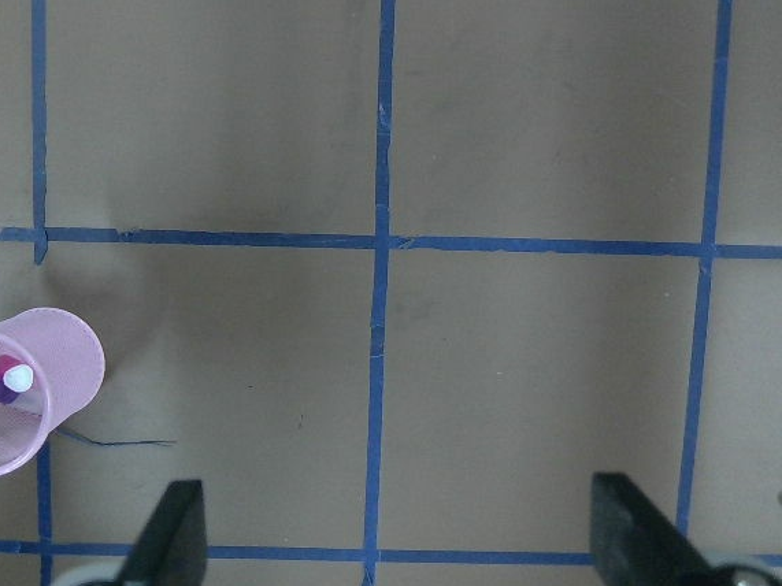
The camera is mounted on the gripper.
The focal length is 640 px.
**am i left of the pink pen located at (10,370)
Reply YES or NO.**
NO

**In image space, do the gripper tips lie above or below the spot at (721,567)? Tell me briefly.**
The gripper tips appear above the spot at (721,567) in the camera image.

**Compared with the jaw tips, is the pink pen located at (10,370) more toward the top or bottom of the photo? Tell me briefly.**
The pink pen located at (10,370) is closer to the top edge than the jaw tips.

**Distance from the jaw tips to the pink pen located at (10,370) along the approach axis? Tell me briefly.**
Looks like 0.230 m.

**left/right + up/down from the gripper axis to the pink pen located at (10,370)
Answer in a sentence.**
It's 0.221 m to the left and 0.035 m down in the gripper's frame.

